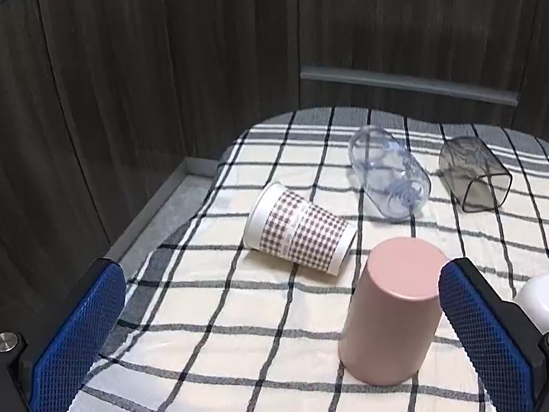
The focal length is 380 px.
Q: Would the checked paper cup at x=299, y=228 be too wide to fit between fingers spread 100 millimeters apart?
[A] Yes
[B] No
A: [B] No
Q: Given the pink cup at x=390, y=309, is the checked paper cup at x=299, y=228 left or right of it in the image?
[A] left
[B] right
A: [A] left
Q: Quick one: in the image, is the pink cup at x=390, y=309 down or up from the checked paper cup at x=299, y=228?
[A] up
[B] down
A: [B] down
Q: quick depth q: does the checked paper cup at x=299, y=228 need to go farther from the cam or closer to the cam to get to the pink cup at x=390, y=309?
[A] closer
[B] farther
A: [A] closer
